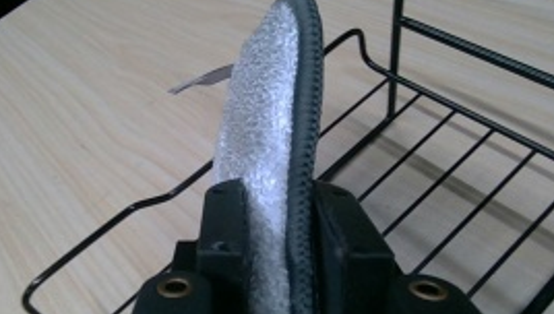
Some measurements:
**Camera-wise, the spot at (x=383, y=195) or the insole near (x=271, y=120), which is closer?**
insole near (x=271, y=120)

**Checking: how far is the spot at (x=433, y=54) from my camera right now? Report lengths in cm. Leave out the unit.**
27.8

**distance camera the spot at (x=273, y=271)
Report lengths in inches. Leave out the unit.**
3.3

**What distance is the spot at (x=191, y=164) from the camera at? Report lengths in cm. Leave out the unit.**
25.8

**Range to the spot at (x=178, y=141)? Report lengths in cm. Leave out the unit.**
27.0

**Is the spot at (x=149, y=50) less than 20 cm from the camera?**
no

